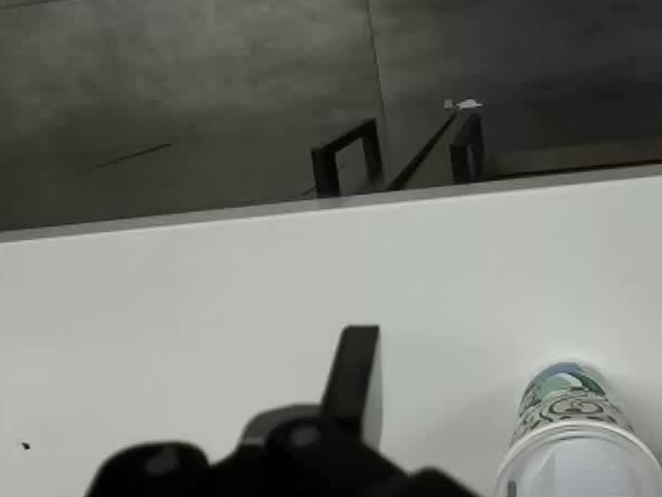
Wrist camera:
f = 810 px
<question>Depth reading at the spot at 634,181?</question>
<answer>about 0.46 metres</answer>
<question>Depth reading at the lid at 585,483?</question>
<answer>about 0.40 metres</answer>
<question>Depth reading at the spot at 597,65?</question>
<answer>about 1.25 metres</answer>
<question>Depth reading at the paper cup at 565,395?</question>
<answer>about 0.44 metres</answer>
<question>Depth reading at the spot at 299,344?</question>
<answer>about 0.54 metres</answer>
